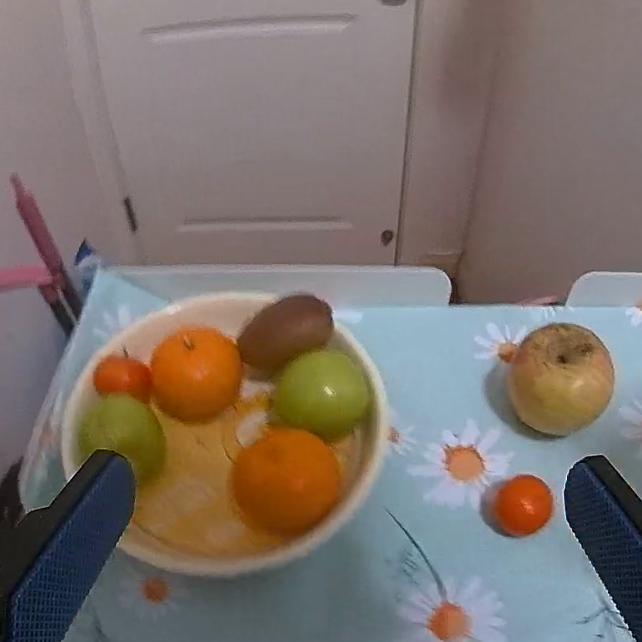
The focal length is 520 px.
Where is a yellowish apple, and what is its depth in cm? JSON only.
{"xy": [561, 378], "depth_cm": 28.4}
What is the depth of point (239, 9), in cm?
92.9
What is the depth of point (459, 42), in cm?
100.2
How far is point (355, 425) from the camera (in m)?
0.29
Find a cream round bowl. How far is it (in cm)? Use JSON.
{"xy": [223, 563], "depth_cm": 22.1}
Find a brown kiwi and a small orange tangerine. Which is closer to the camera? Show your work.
Brown kiwi: pixel (286, 330), depth ≈ 30.4 cm
Small orange tangerine: pixel (520, 505), depth ≈ 25.8 cm
Comparison: 25.8 < 30.4
Closer to the camera: small orange tangerine
